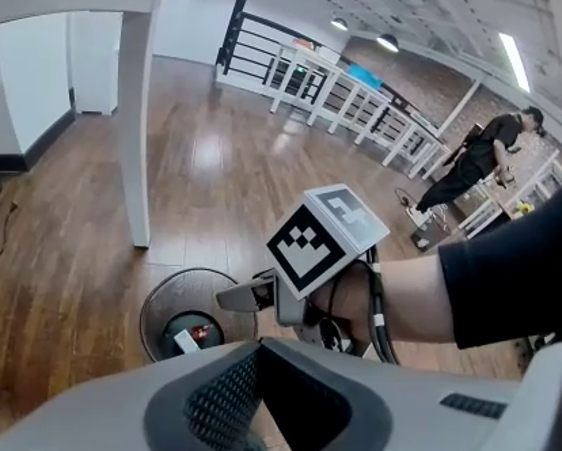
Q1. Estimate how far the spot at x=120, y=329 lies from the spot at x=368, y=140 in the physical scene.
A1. Approximately 421.1cm.

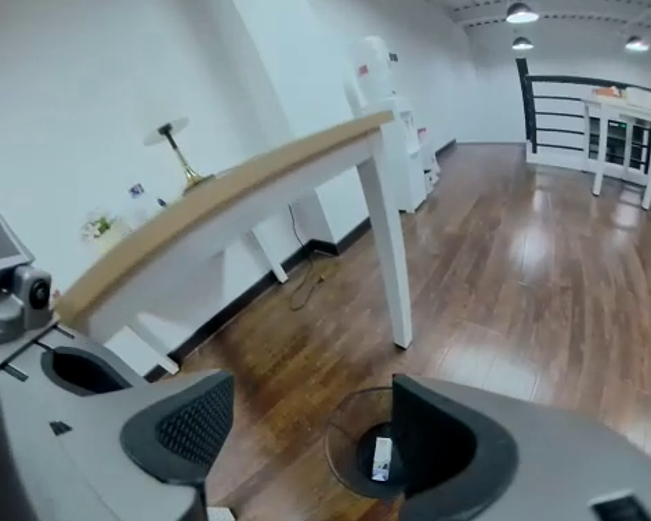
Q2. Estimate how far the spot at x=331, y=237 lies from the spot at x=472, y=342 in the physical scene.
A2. Approximately 99.4cm.

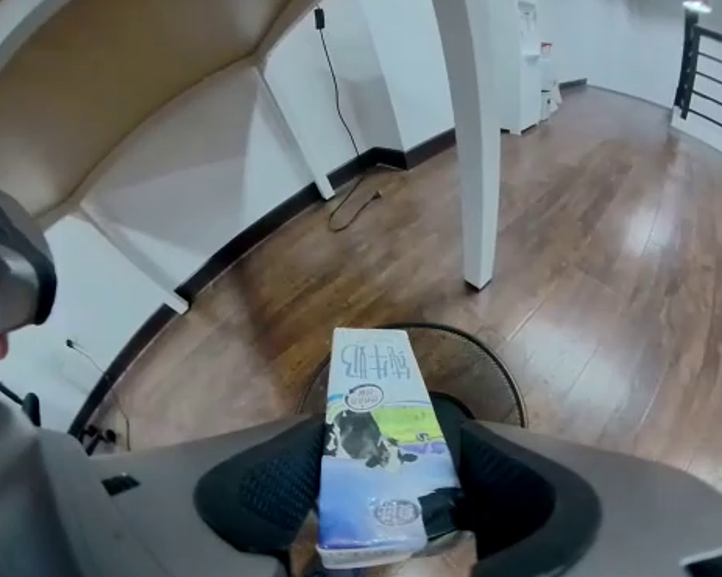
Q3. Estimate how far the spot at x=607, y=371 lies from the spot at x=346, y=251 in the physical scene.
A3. Approximately 82.7cm.

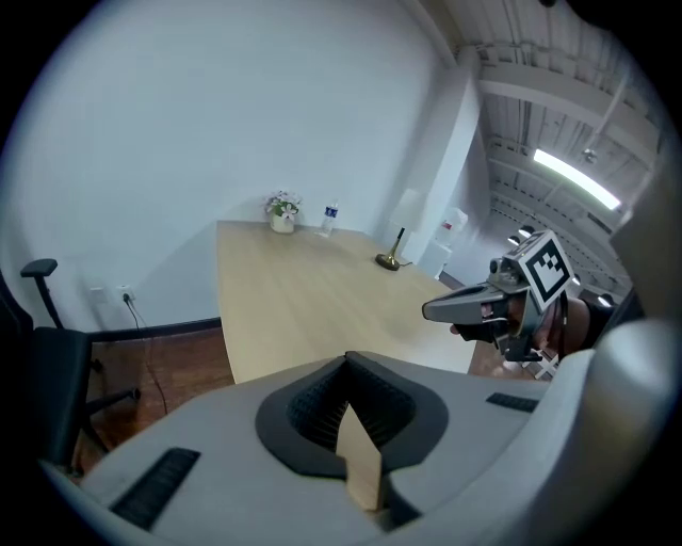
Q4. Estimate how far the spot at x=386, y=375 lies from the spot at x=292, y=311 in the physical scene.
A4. Approximately 28.1cm.

